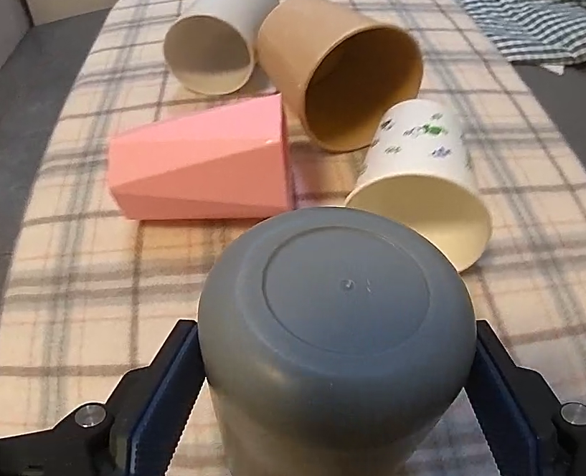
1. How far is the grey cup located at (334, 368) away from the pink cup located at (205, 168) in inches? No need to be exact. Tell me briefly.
approx 6 inches
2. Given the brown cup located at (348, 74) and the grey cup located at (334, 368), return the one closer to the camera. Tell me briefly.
Pretty sure it's the grey cup.
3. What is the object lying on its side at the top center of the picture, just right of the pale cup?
It is a brown cup with its open end facing the camera.
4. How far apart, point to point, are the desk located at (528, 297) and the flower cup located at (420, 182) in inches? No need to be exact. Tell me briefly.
It's about 4 inches.
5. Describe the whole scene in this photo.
A gripper has its jaws on either side of a rounded gray object in the foreground, above a surface covered with a plaid cloth. Behind it lie a pink angular object, a white cup with a floral pattern, a brown cup and a pale cup. A patterned cloth is partly visible in the upper right corner.
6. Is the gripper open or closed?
Partly open, with its jaws around an object.
